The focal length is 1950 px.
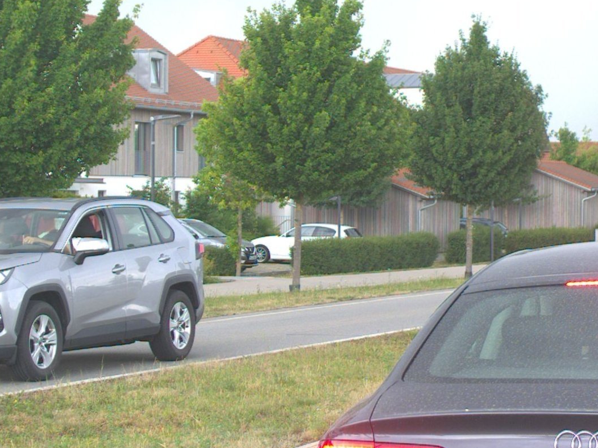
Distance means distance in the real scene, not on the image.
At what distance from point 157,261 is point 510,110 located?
113ft

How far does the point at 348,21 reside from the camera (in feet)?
138

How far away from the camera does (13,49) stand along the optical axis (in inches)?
1185

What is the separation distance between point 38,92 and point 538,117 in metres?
25.1

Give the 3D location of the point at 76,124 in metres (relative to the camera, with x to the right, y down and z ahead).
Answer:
(-3.46, -1.54, 30.19)

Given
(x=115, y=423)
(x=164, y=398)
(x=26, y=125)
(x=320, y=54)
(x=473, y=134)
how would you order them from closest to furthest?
(x=115, y=423)
(x=164, y=398)
(x=26, y=125)
(x=320, y=54)
(x=473, y=134)

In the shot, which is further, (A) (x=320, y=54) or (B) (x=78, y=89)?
(A) (x=320, y=54)

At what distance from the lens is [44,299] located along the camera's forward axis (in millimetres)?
16854

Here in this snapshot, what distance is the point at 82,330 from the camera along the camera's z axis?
17.5 meters

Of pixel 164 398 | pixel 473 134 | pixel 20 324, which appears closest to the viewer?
pixel 164 398

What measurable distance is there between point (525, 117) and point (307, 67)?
40.3 feet

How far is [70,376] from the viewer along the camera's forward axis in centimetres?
1743

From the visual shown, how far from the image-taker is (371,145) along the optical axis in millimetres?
41194

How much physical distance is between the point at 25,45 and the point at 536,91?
25162 millimetres

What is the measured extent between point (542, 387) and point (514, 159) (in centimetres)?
4754

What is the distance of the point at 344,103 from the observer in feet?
136

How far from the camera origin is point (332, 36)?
4121 cm

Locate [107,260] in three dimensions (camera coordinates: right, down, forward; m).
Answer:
(-1.76, 0.34, 17.89)

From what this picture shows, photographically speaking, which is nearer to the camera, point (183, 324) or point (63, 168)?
point (183, 324)

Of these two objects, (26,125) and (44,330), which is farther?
(26,125)

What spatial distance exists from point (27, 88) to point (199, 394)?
15.5 m

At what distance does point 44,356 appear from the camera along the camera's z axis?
55.4 feet

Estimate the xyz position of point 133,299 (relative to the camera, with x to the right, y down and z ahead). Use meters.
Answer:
(-1.56, 0.71, 18.38)
